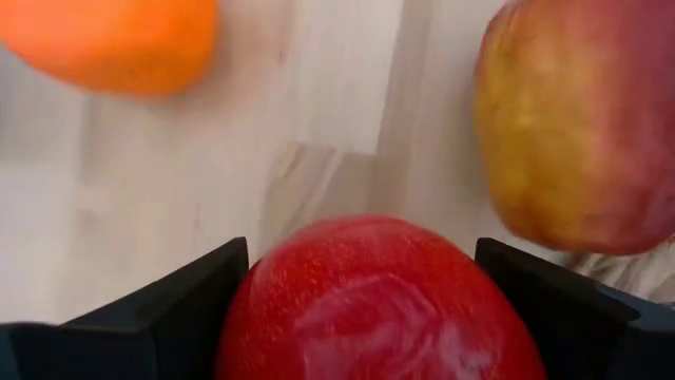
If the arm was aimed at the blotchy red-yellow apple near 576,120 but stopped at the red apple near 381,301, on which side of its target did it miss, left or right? Left.
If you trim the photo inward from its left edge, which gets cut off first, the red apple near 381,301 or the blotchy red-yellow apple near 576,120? The red apple.
